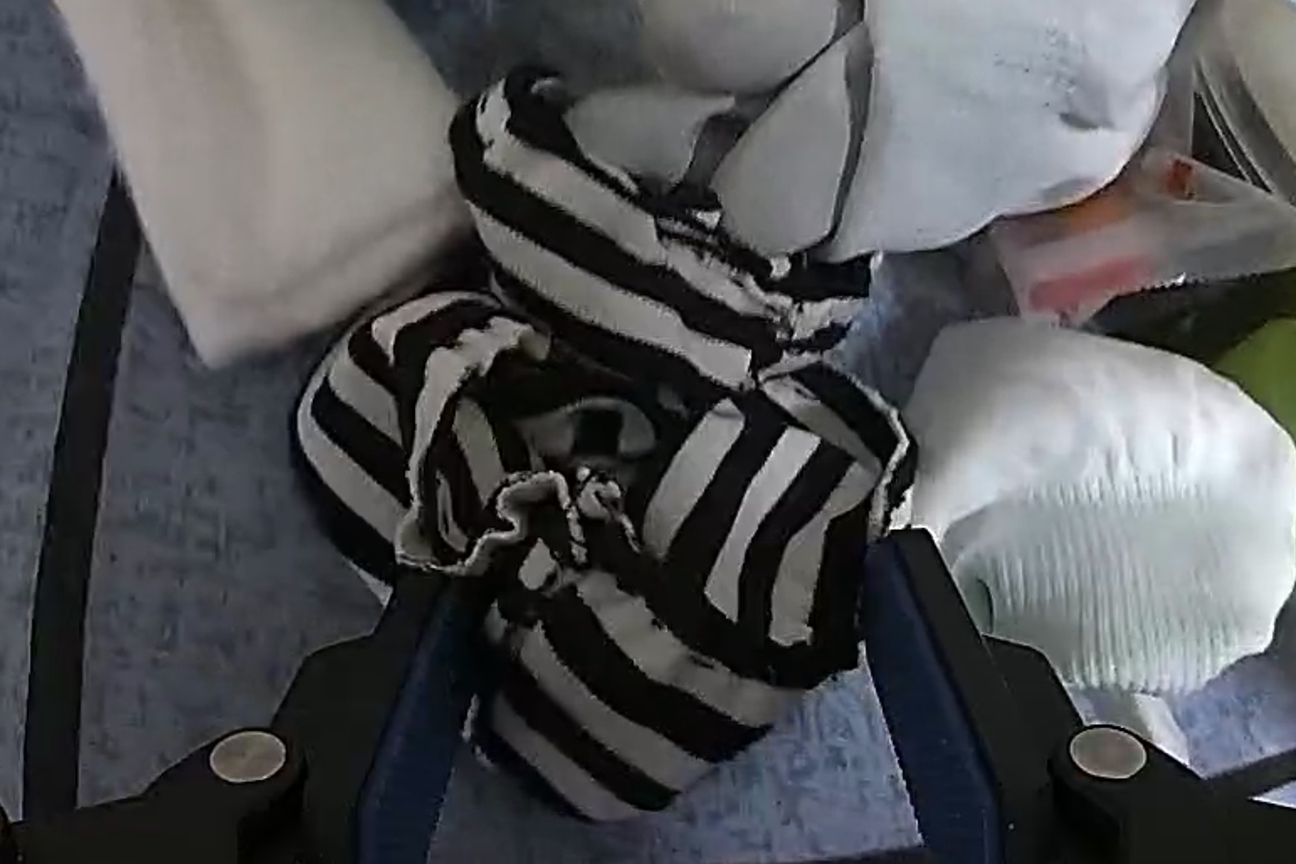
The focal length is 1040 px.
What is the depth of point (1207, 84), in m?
0.171
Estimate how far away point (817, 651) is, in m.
0.101
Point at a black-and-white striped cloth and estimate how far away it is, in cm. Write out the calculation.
Location: (621, 429)
Endpoints: (359, 325), (857, 620)
Size in the image = √((857 − 359)² + (620 − 325)²) = 579 px
Actual size ≈ 6.6 cm
Distance from the camera = focal length × actual size ÷ size in the image = 1040 × 6.6 ÷ 579 = 11.9 cm
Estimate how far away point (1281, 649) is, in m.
0.183
